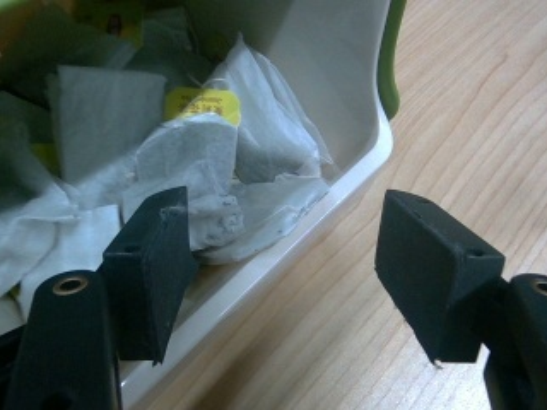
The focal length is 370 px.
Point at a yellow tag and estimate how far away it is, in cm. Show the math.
Position in the image: (188, 101)
Opposite edges: (167, 101), (240, 109)
Apparent span = √((240 - 167)² + (109 - 101)²) = 73 px
Real span ≈ 2.6 cm
Depth = focal length · real span / apparent span = 370 · 2.6 / 73 = 13.2 cm
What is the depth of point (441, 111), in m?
0.217
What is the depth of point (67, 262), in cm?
10.5
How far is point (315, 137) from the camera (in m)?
0.147
